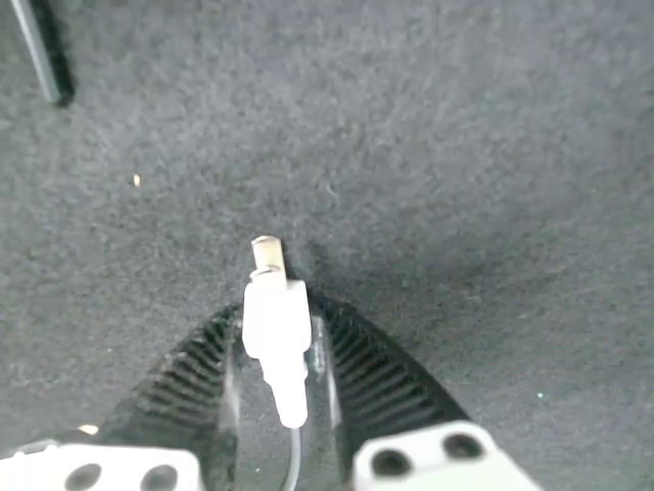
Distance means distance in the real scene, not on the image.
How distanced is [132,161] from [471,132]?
0.281ft

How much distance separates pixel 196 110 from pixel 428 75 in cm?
5.6

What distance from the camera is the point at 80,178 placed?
122 mm

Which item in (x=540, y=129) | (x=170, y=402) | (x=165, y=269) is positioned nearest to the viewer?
(x=170, y=402)

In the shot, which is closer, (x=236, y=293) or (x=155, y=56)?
(x=155, y=56)

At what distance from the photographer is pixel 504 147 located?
11.6 cm

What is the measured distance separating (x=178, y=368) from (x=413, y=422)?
50mm

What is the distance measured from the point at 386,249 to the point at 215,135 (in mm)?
56

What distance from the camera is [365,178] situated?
121mm

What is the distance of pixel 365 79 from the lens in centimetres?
10.9

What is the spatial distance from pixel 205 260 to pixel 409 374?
0.224 ft

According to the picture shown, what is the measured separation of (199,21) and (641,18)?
9.7cm

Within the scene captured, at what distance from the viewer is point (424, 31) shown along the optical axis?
0.339ft

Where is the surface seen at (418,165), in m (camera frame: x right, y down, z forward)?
(0.025, -0.019, 0.119)

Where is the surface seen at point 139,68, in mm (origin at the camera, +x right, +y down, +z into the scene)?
(-42, -39, 107)

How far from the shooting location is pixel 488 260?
0.131 metres

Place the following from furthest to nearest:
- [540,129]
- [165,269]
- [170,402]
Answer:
[165,269], [540,129], [170,402]

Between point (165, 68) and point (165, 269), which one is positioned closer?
point (165, 68)

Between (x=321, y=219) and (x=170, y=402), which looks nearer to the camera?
(x=170, y=402)

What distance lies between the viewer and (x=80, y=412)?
6.74 inches

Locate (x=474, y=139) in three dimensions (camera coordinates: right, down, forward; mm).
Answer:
(38, -25, 115)

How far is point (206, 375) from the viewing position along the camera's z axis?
3.91 inches

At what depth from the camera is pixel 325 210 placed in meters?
0.126
